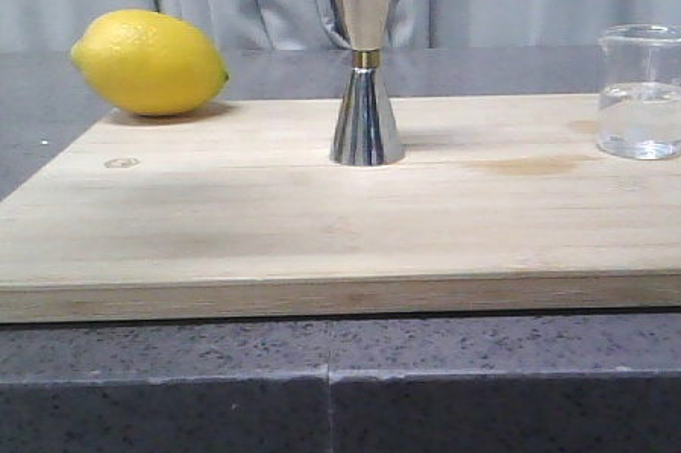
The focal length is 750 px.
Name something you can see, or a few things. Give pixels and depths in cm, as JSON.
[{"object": "glass measuring beaker", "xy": [640, 117], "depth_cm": 37.3}, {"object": "yellow lemon", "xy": [146, 62], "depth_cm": 43.7}]
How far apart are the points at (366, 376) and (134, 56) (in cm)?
28.1
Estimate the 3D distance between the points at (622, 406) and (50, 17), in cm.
79.1
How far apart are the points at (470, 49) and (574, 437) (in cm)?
66.8
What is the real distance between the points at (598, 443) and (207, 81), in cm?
31.9
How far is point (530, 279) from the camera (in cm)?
26.8
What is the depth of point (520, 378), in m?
0.24
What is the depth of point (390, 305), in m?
0.27
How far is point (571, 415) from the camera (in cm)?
24.9
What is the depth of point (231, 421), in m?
0.25
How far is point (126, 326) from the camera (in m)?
0.27
